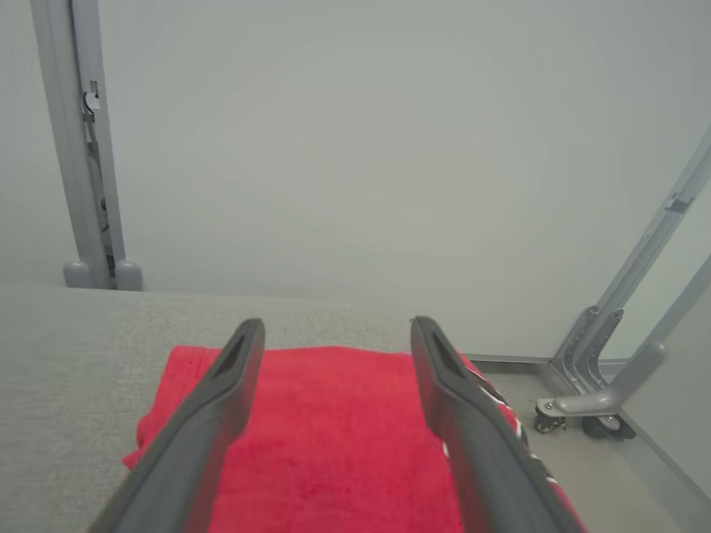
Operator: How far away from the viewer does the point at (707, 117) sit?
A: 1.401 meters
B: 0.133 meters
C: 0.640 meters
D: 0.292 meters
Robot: C
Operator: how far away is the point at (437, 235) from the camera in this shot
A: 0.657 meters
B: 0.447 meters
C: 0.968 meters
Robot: A
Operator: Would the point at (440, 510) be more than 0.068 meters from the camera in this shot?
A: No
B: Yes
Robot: B
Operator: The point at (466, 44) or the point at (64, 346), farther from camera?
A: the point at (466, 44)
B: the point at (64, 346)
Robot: A
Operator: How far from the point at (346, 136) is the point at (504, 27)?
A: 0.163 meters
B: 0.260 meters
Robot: B
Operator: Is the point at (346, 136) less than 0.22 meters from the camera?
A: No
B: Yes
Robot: A
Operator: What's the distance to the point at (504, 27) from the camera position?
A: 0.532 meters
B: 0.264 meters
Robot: A
